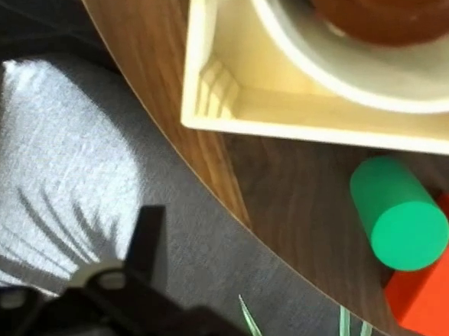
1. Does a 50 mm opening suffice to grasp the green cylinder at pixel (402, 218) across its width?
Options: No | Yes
Yes
